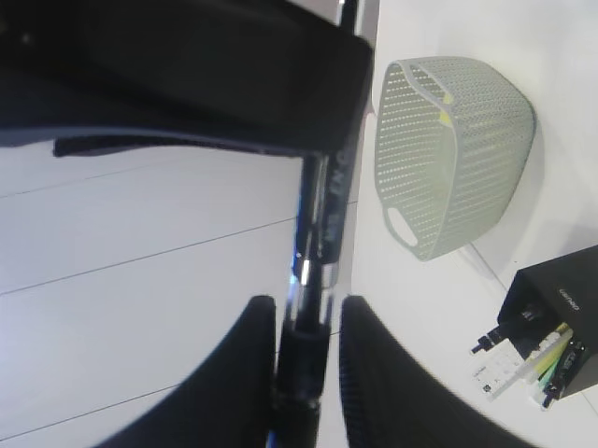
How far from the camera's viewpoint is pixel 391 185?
60.3cm

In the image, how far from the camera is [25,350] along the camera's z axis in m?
1.075

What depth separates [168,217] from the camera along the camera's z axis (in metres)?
1.349

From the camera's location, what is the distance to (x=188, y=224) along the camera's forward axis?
1.335m

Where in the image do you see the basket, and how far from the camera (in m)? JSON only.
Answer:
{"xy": [459, 150], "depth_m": 0.395}

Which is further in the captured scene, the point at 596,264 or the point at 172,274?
the point at 172,274

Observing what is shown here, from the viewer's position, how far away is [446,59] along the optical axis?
0.464 metres

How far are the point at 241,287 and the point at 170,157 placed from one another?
1.866ft

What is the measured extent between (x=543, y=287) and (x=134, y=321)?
101.2cm

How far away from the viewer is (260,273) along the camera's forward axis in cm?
123.6

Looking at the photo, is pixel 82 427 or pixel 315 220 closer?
pixel 315 220

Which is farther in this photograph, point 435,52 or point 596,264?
point 435,52

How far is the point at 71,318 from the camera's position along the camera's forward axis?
1127 mm

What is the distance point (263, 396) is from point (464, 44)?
49.9cm

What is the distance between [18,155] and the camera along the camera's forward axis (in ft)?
4.865

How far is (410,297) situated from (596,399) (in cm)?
39.1

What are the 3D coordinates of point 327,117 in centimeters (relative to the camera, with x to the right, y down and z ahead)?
(0.5, -1.7, 8.4)

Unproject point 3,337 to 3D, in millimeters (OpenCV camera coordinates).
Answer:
(-695, 303, 1088)
